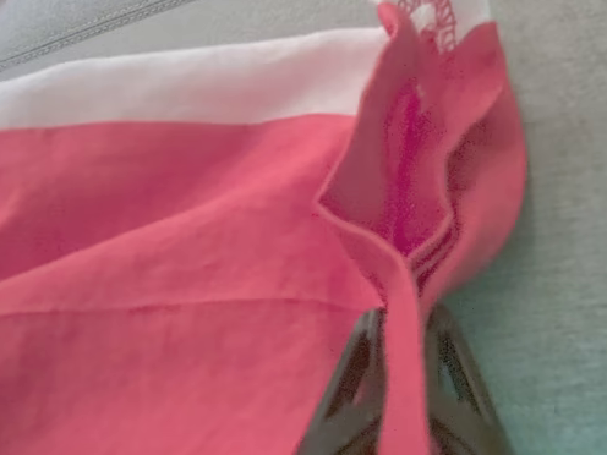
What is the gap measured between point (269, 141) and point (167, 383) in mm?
61

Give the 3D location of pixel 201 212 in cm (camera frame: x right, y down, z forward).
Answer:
(-2.1, -0.3, 12.9)

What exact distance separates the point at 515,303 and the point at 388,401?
39 mm

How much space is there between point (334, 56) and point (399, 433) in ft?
0.338

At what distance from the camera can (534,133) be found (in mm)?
133

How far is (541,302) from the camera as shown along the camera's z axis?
0.102 m

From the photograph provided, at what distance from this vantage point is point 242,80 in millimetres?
153

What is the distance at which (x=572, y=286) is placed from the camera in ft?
0.333

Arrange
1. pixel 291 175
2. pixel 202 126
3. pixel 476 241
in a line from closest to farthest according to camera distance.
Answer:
pixel 476 241 < pixel 291 175 < pixel 202 126

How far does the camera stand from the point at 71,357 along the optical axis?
0.120m

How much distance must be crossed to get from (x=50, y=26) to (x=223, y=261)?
51.5cm

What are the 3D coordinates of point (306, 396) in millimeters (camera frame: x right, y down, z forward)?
(0, 28, 99)

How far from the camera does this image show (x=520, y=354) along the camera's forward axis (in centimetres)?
9.7

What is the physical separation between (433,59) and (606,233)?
2.15 inches

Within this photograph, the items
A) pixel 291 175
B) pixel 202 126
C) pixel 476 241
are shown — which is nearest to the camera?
pixel 476 241

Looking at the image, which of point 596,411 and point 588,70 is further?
point 588,70

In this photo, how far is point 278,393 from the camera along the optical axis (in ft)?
0.333

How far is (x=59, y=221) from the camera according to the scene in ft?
0.481

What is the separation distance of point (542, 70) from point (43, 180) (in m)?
0.123

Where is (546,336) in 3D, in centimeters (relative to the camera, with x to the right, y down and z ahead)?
(4.1, 1.9, 9.7)

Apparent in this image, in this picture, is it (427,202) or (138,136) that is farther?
(138,136)

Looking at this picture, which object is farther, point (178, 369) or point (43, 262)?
point (43, 262)

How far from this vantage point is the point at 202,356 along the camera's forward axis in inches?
4.40
